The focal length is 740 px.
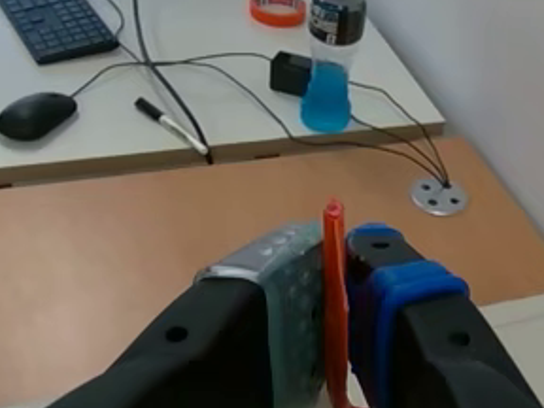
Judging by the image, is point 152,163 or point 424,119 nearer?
point 152,163

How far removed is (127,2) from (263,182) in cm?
46.9

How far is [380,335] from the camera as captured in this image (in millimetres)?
101

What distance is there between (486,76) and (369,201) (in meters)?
0.24

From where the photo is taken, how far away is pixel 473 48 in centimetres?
98.7

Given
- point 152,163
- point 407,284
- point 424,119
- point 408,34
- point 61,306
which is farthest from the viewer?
point 408,34

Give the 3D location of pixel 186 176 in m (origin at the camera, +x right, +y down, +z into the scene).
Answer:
(-0.100, -0.033, 0.938)

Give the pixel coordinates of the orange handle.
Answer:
[335,242]

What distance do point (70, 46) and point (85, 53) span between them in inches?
0.84

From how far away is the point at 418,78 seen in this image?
115.7cm

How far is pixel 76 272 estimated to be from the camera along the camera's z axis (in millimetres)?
813

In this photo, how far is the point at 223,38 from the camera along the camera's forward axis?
3.855 ft

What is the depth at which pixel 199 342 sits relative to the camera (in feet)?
0.30

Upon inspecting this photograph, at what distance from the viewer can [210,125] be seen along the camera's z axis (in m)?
1.00

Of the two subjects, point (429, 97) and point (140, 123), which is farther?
point (429, 97)

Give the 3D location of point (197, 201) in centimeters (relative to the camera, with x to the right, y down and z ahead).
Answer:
(-8.4, -0.3, 90.5)

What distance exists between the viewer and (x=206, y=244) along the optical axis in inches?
33.49

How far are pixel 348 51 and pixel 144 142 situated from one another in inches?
10.99
